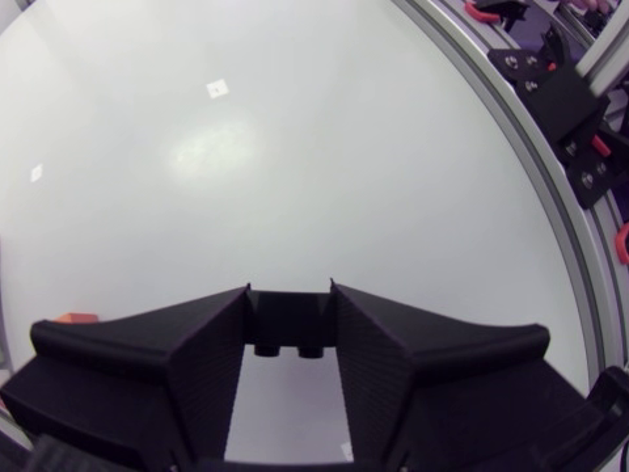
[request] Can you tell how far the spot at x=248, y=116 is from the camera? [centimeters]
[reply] 20.6 cm
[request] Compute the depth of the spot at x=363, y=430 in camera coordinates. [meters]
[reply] 0.064 m
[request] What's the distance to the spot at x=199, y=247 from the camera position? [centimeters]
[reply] 17.8 cm
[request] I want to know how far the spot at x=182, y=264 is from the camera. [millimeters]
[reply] 175 mm
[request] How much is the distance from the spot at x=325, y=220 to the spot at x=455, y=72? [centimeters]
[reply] 20.3 cm
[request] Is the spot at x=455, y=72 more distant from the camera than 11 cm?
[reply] Yes
